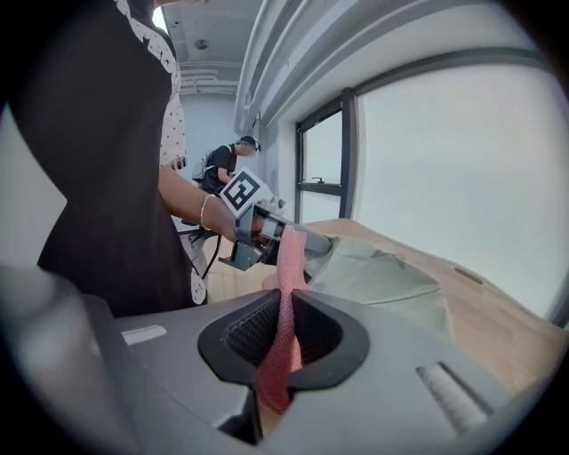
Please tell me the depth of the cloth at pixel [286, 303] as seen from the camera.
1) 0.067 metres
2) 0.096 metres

2) 0.096 metres

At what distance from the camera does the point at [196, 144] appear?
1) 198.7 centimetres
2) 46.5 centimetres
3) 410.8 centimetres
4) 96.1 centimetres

1) 198.7 centimetres

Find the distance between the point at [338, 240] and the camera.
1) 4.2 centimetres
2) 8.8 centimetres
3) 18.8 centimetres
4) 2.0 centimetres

3) 18.8 centimetres

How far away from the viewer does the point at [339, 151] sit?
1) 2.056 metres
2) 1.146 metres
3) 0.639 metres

2) 1.146 metres

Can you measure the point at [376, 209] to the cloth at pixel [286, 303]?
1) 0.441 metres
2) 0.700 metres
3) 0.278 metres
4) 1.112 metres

4) 1.112 metres

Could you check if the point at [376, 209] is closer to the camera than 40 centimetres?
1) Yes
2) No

2) No

